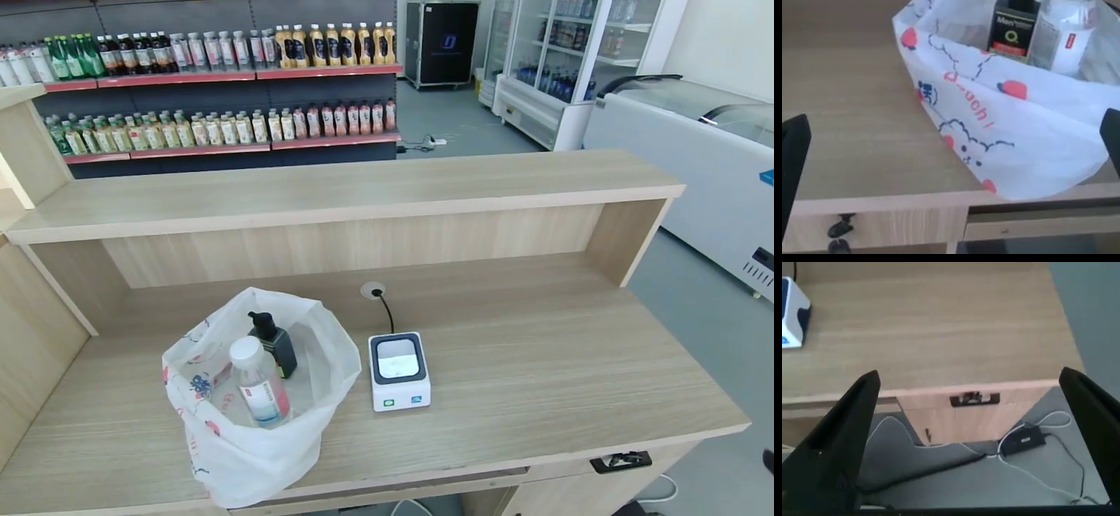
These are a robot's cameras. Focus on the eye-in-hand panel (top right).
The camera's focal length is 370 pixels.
The direct distance between the bag at (1012, 134) and pixel (863, 198) works out to 6.3 inches.
Along the camera's viewing axis, the bag at (1012, 134) is 14.0 inches out.
Taking depth into account, pixel (951, 153) and pixel (1102, 200) are 8.2 inches apart.
Between pixel (980, 87) and pixel (1051, 204), the more distant from the lens is pixel (1051, 204).
From where the picture was taken, pixel (1079, 110) is about 13.6 inches away.
The 3D distance between pixel (1079, 110) and pixel (980, 87) comes to 3.6 inches.
